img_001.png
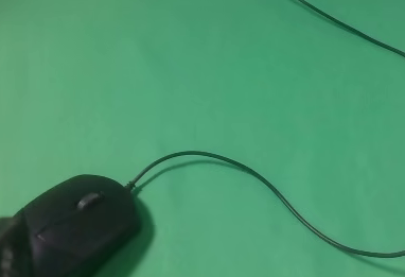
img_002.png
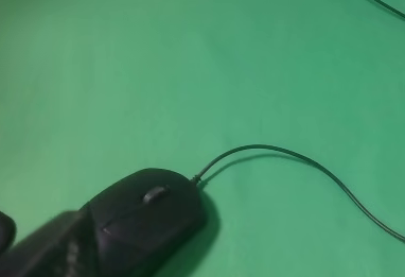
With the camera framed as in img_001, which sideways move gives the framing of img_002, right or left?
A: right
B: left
B

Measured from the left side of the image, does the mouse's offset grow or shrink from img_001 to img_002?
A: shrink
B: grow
B

